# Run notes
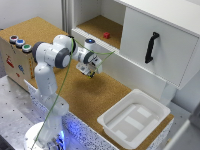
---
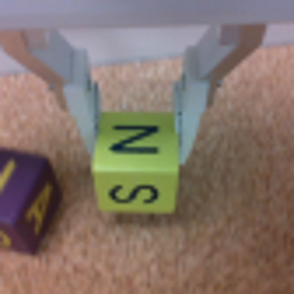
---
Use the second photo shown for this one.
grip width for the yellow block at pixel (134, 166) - 1.4 inches
